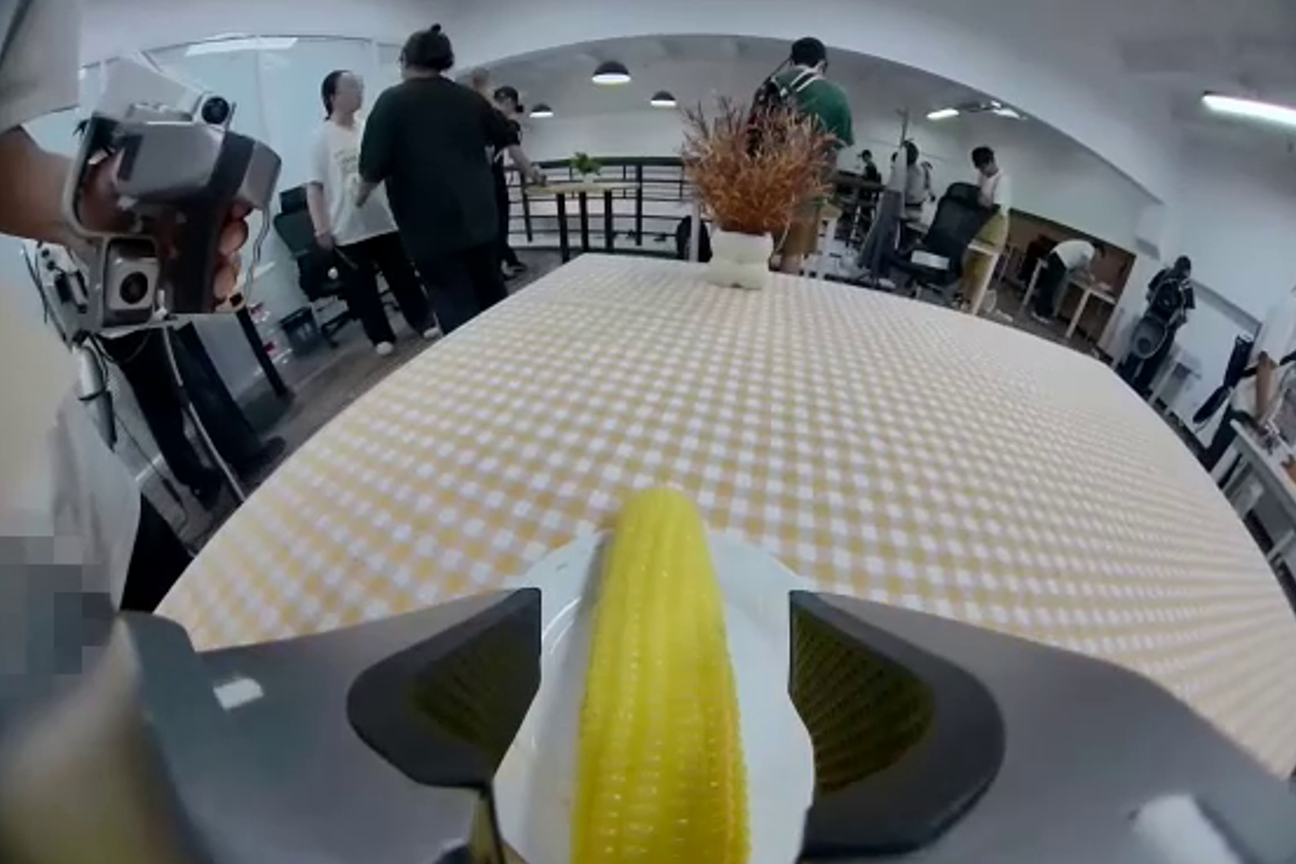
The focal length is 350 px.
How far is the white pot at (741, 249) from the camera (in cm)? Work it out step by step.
True size ~ 8.4 cm
Opposite edges: (710, 255), (766, 263)
Size in the image = sqrt((766 - 710)**2 + (263 - 255)**2) = 57 px
Distance from the camera = focal length * true size / size in the image = 350 * 8.4 / 57 = 51.6 cm
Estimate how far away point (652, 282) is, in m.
0.529
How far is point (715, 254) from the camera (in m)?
0.508
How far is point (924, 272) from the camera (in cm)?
216.3
